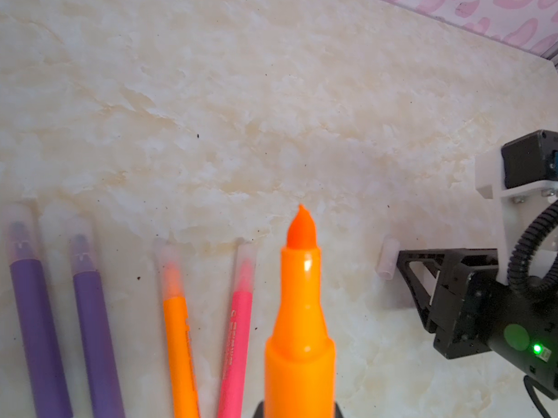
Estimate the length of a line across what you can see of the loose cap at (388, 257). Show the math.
Actual span ≈ 4.3 cm
Opposite edges: (383, 278), (393, 237)
Span in the image = sqrt((393 - 383)^2 + (278 - 237)^2) = 42 px
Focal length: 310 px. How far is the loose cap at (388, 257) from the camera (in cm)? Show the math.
Distance = focal length * actual span / span in the image = 310 * 4.3 / 42 = 31.7 cm
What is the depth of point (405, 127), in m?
0.374
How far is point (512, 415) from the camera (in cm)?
30.2
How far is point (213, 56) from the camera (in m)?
0.301
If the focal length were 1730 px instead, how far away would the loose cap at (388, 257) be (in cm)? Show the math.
Distance = focal length * actual span / span in the image = 1730 * 4.3 / 42 = 177.1 cm
